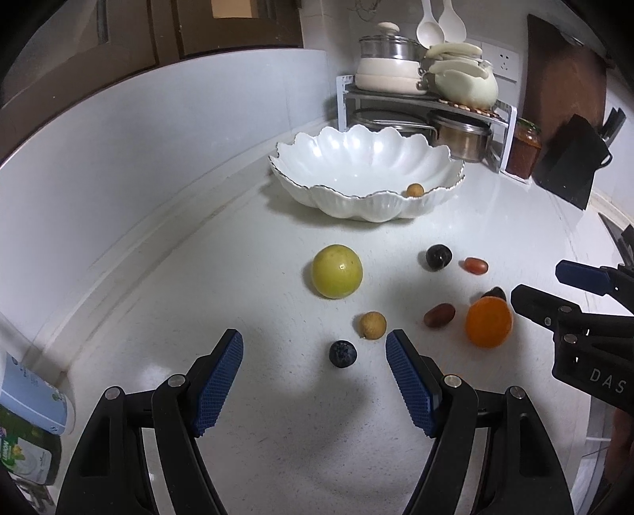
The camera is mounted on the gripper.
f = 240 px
Input: Choose which is wider in reality, the yellow-green round fruit seen at (337,276) or the blueberry.
Output: yellow-green round fruit
Input: Starting from the blueberry, which way in the image do you go to reach the white scalloped bowl seen at (369,206): up or down?
Output: up
Input: which way does the tan fruit seen at (373,325) move in the image to get to the white scalloped bowl seen at (369,206), up or down?
Output: up
